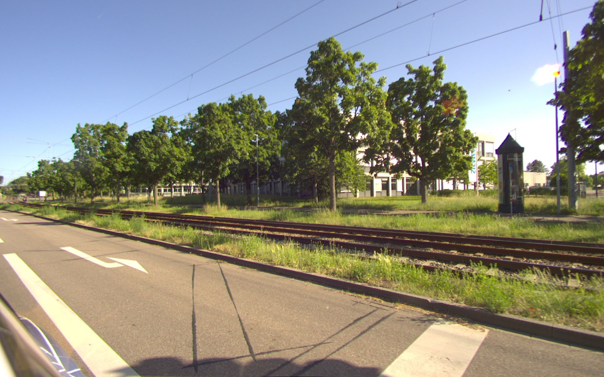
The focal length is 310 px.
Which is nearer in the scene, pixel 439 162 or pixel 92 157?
pixel 439 162

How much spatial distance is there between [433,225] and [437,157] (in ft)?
49.0

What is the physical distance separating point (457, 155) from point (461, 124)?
336cm

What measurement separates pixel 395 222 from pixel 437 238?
2.83 metres

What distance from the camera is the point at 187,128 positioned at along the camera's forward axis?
2033 inches

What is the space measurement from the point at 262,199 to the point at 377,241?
126 feet

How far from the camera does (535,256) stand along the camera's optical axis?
7607 millimetres

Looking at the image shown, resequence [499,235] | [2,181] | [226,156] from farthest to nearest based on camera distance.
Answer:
[2,181], [226,156], [499,235]

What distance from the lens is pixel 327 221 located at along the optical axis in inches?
616

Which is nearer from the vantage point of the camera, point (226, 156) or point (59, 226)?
point (59, 226)

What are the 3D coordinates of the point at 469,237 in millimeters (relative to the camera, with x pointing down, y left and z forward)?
(1647, -5831, 10643)

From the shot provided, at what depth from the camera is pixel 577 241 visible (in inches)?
354

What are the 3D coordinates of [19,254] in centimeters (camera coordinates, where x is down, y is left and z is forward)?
(167, 708, 801)

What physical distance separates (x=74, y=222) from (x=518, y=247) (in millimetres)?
19647

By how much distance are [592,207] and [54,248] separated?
28.3 meters

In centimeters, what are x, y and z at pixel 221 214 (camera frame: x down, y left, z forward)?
(185, 539, 2230)

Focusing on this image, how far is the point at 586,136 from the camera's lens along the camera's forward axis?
19.7 metres

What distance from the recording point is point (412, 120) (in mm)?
28722

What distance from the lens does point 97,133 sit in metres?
48.8

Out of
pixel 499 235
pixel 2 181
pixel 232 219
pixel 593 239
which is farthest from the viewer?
pixel 2 181

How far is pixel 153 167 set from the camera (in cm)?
3021

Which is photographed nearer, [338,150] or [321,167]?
[338,150]

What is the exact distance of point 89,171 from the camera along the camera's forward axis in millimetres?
48928
